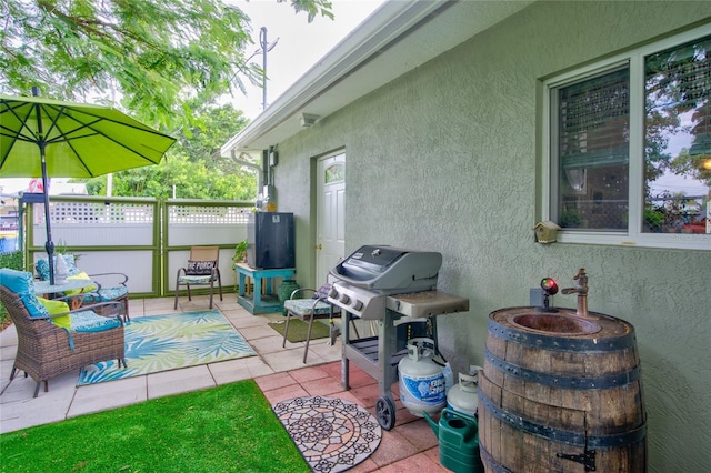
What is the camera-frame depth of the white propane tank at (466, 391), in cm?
222.3
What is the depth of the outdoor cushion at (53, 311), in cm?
317.8
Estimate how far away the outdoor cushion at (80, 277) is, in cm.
453.1
